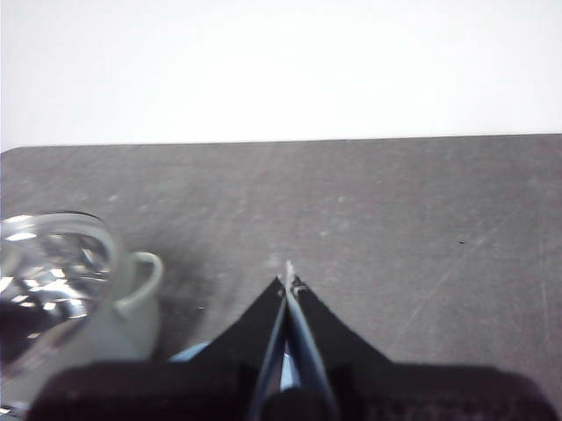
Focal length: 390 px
Find the table. Give the pixel, then the depth in inches.
(395,220), 22.9 inches
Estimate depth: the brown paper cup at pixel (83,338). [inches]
This image doesn't seem to have a brown paper cup in it.
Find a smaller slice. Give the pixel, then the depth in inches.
No smaller slice in view, so I can't say.
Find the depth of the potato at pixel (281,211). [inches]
I can't see the potato here.
